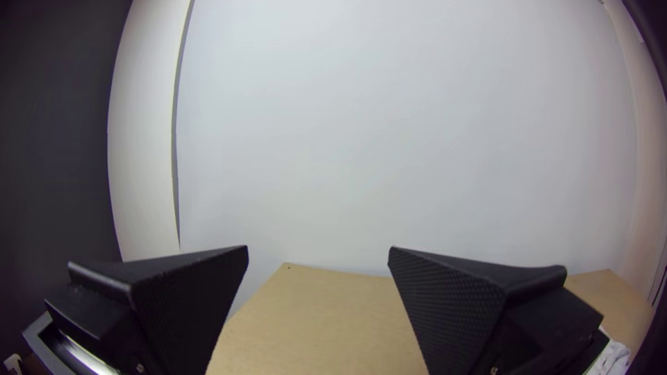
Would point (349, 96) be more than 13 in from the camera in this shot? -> yes
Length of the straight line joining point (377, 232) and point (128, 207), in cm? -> about 100.1 cm
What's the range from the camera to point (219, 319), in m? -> about 0.075 m
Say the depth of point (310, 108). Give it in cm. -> about 55.5 cm
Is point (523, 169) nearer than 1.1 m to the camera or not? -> yes
